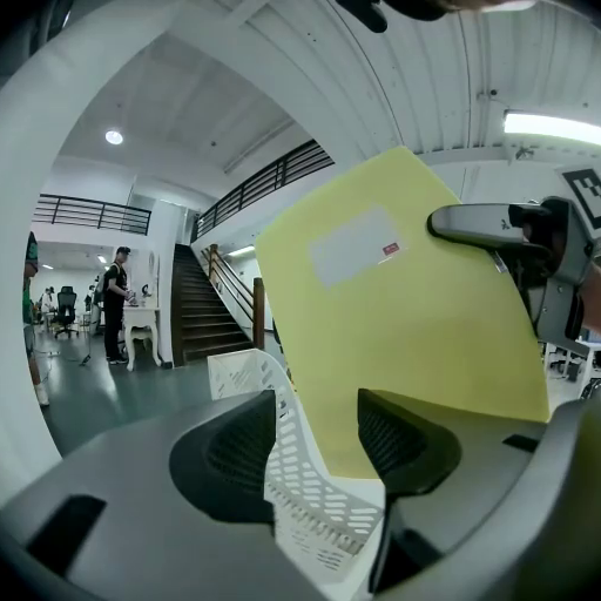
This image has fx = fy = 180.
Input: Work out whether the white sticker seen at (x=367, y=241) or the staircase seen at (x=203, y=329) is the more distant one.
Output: The staircase.
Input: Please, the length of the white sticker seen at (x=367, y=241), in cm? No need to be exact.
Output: Approximately 9 cm.
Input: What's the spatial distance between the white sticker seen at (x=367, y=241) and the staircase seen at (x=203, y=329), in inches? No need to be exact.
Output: Approximately 125 in.
